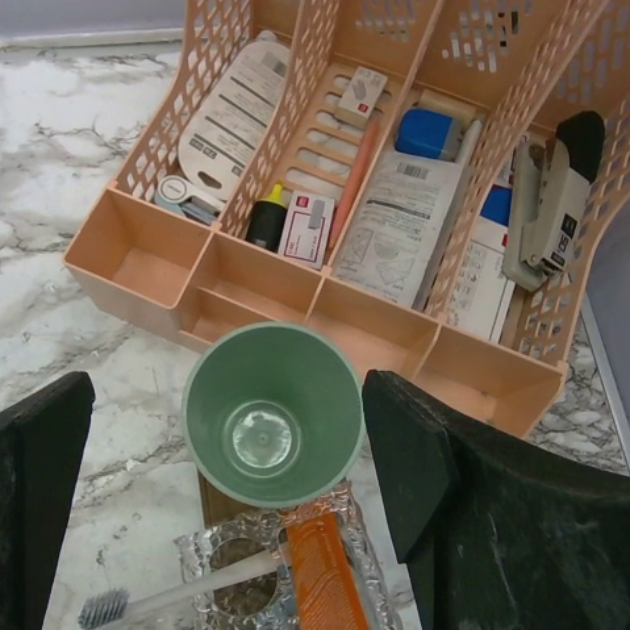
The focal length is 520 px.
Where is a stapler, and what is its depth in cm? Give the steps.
Position in the image: (557, 172)
Endpoints: (513, 192), (584, 206)
Size in pixels = √((584 - 513)² + (206 - 192)²) = 72 px
Real size ≈ 5.5 cm
Depth = focal length × real size / size in pixels = 520 × 5.5 / 72 = 39.7 cm
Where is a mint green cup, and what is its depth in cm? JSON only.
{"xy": [272, 403], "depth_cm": 36.7}
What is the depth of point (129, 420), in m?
0.392
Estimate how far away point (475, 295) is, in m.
0.388
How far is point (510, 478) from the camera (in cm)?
7.1
